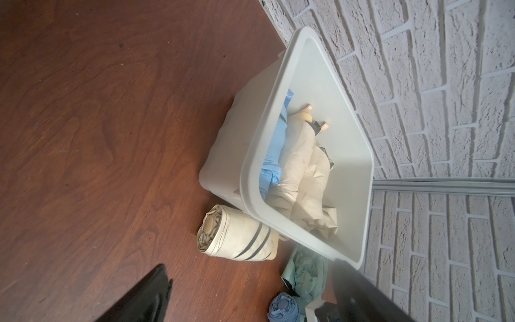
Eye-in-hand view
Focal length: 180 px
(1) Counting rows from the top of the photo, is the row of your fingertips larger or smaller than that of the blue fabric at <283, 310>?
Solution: smaller
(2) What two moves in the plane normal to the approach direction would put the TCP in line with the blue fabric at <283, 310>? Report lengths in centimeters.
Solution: 5.6 centimeters right / 29.2 centimeters down
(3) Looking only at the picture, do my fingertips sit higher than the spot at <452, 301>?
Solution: yes
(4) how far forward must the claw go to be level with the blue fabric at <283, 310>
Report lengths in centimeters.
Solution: 12.6 centimeters
